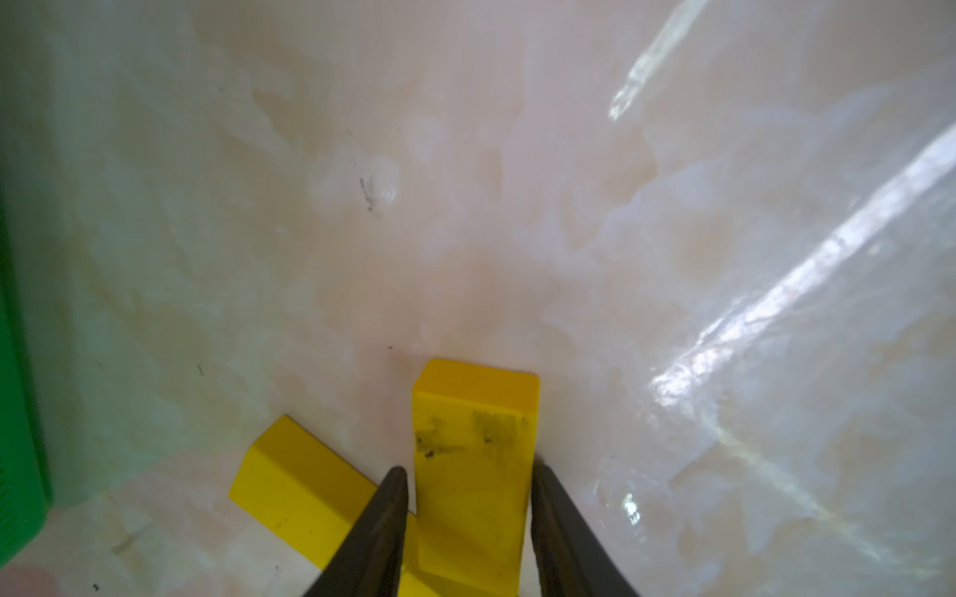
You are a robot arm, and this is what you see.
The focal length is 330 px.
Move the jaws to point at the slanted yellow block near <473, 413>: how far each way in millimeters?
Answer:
0 mm right and 29 mm up
